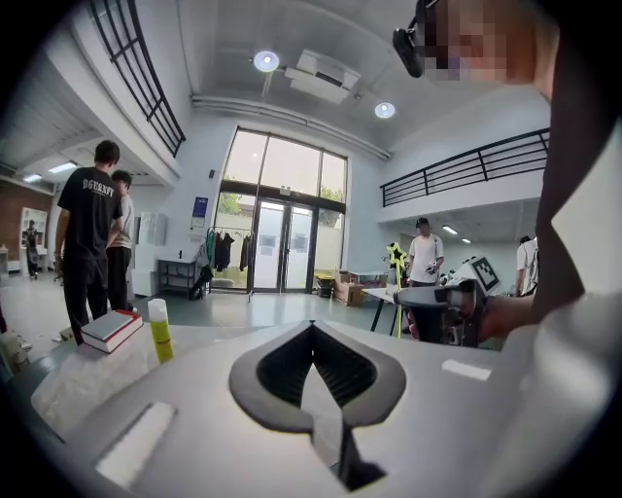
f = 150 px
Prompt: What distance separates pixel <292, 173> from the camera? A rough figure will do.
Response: Looks like 3.8 meters.

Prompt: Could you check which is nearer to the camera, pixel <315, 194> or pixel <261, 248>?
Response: Pixel <261, 248>, by the look of it.

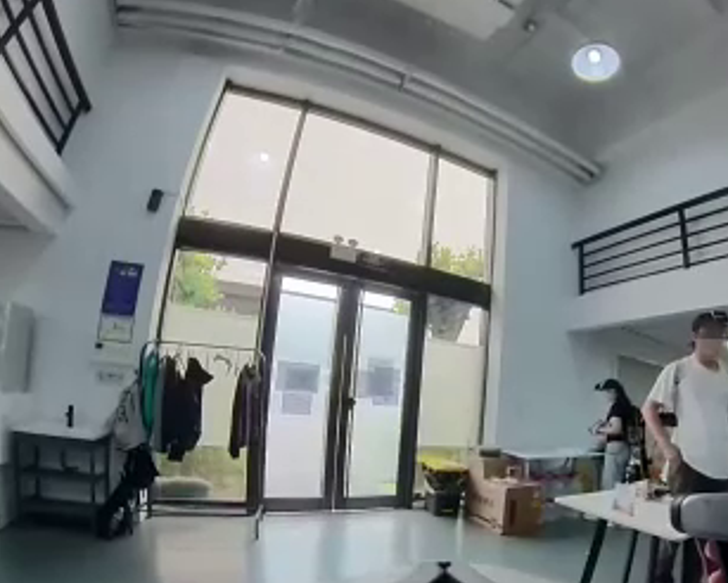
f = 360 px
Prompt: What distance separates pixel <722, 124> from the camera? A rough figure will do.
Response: Looks like 2.8 meters.

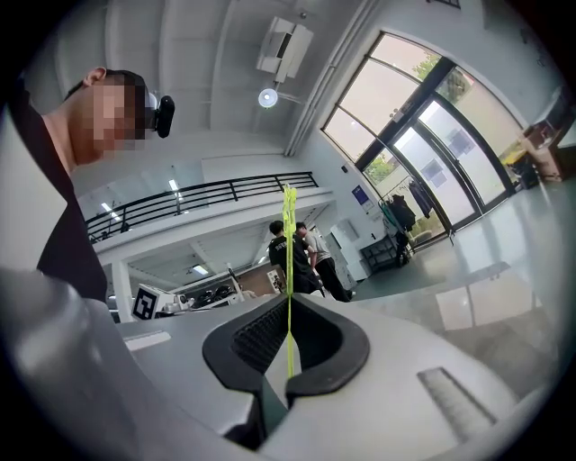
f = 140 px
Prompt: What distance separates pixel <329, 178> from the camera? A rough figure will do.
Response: Looks like 3.9 meters.

